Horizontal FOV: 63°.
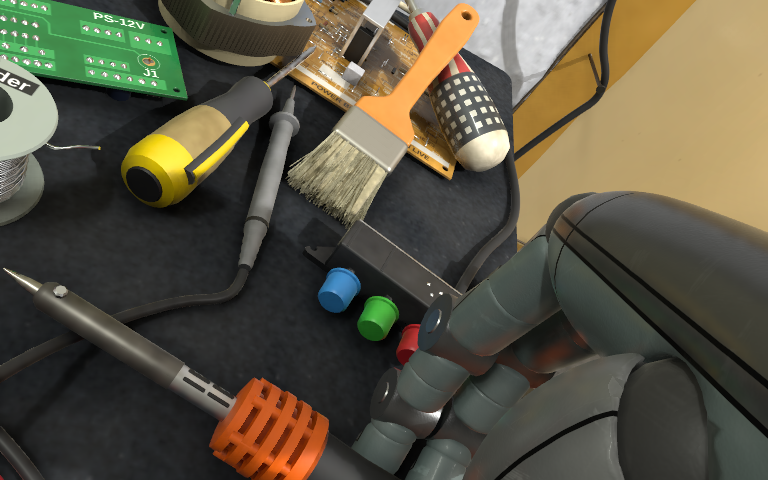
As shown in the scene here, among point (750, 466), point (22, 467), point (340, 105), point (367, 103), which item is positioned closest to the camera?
point (750, 466)

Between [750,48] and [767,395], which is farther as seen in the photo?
[750,48]

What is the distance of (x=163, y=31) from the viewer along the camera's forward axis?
0.266m

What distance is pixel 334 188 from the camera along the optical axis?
26.5cm

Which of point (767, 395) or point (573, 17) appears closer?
point (767, 395)

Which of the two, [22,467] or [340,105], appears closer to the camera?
[22,467]

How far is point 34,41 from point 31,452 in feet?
0.481

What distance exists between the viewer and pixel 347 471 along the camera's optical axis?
7.01 inches

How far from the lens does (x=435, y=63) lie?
315 millimetres

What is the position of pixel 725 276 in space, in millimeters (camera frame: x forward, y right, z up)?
(86, 47, -5)

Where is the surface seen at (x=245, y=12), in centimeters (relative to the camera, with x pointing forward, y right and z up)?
(26.8, -6.0, 9.8)

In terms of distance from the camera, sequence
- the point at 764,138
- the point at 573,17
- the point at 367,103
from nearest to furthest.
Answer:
1. the point at 367,103
2. the point at 573,17
3. the point at 764,138

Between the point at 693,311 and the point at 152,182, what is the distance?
17.6cm

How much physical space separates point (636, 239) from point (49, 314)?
14.8cm

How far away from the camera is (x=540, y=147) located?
1.828 ft

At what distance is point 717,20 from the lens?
0.464 m

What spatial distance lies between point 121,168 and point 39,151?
1.11 inches

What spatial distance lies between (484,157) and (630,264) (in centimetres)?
22.1

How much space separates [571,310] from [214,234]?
0.150 metres

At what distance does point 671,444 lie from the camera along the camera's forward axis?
77mm

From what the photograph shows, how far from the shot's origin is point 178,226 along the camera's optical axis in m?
0.225

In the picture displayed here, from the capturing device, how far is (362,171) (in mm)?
274

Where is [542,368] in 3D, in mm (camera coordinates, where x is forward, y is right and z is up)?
(186, 47, -38)
